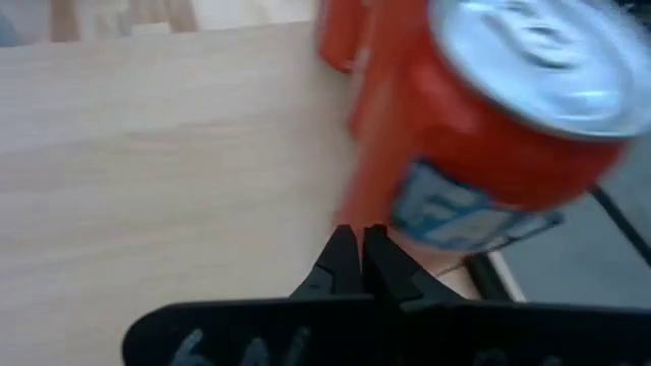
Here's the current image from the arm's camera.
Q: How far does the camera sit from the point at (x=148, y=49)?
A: The point at (x=148, y=49) appears at a camera distance of 0.216 m.
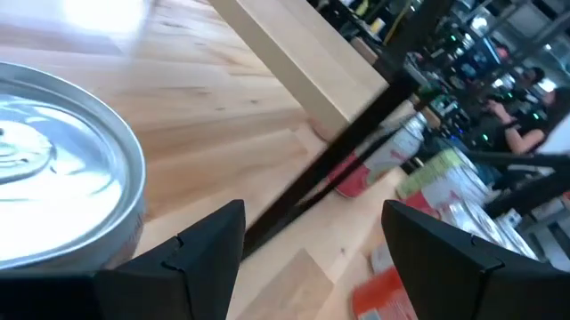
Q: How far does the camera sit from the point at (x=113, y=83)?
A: The point at (x=113, y=83) appears at a camera distance of 0.265 m.
